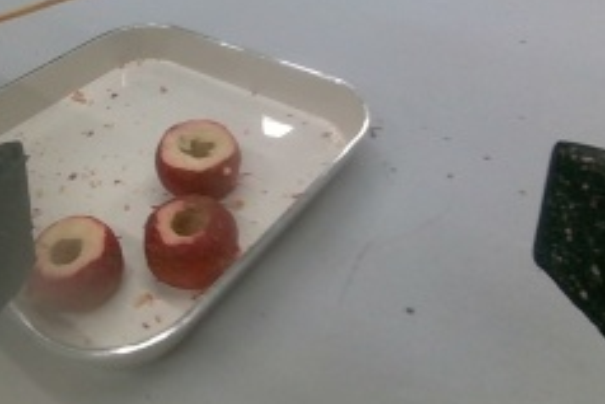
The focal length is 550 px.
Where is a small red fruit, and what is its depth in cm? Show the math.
Position in the image: (191, 229)
Edge pixels: (191, 196), (191, 288)
Size in the image = 288 - 196 = 92 px
Real size: about 2.8 cm
Depth = focal length * real size / size in the image = 550 * 2.8 / 92 = 16.7 cm
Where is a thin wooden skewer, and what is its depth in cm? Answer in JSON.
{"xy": [34, 6], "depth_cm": 36.2}
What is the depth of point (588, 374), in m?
0.142
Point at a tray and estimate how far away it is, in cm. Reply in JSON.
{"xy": [90, 107], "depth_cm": 25.8}
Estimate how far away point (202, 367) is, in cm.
15.4
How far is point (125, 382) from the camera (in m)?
0.152
